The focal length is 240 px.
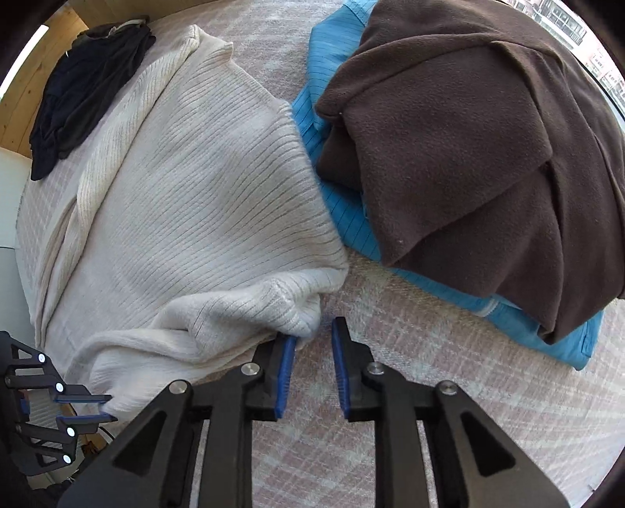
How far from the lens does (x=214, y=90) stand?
0.124m

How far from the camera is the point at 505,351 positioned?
121mm

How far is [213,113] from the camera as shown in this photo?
0.125m

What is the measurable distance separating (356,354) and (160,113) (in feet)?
0.686

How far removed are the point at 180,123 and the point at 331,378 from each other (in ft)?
0.646

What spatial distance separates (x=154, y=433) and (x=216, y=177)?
0.127 metres

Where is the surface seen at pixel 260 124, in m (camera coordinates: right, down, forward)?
(-0.027, -0.072, 0.112)

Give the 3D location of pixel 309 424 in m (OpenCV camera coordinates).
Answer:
(-0.001, 0.116, 0.141)

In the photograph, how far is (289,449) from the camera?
0.142 m

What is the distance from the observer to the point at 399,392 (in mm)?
63

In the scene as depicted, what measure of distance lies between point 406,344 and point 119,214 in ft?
0.743

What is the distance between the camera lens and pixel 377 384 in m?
0.069

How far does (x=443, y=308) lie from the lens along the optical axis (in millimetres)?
131

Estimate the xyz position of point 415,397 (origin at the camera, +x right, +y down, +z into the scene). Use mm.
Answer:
(34, 45, 64)

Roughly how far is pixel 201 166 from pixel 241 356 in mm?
113

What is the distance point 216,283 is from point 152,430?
0.085m

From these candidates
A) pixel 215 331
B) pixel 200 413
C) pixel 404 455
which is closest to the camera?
pixel 404 455

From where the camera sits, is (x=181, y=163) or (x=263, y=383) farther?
(x=181, y=163)

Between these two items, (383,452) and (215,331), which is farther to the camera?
(215,331)

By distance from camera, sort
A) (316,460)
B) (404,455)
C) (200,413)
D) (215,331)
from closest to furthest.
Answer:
(404,455)
(200,413)
(215,331)
(316,460)

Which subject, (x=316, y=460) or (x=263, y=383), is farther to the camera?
(x=316, y=460)

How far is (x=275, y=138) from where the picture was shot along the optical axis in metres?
0.106

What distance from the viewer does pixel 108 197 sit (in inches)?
5.76
